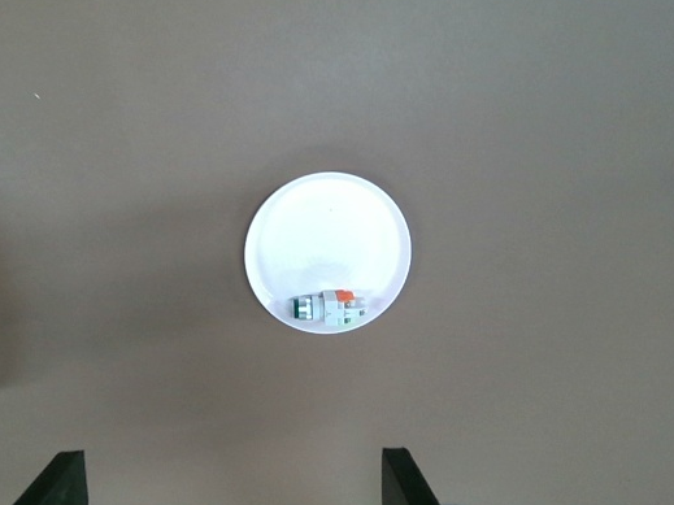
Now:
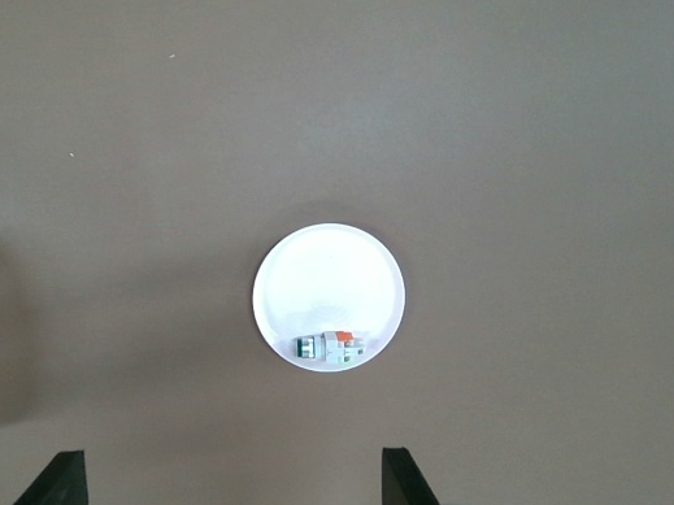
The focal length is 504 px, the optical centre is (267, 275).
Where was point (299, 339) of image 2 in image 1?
[295, 299]
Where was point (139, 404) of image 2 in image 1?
[126, 368]
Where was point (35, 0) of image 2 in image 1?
out of view
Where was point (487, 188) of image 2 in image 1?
[506, 131]
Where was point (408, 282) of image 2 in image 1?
[414, 237]
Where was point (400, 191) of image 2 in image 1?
[409, 135]
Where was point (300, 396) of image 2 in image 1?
[297, 359]
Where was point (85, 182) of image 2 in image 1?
[54, 127]
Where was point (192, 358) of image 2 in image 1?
[181, 320]
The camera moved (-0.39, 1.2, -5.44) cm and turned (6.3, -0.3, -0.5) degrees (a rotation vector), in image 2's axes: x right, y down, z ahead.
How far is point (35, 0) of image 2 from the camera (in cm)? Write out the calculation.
In image 1: out of view, so can't triangulate
Depth ≈ 57.8 cm
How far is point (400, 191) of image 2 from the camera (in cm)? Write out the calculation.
In image 1: (409, 135)
Lens distortion: small
Without the rotation = (409, 135) rotated by (-6.3, 0.3, 0.5) degrees = (409, 194)
Disparity in x = 409 − 400 = 9 px, too small to triangulate
Depth ≈ 61.2 cm
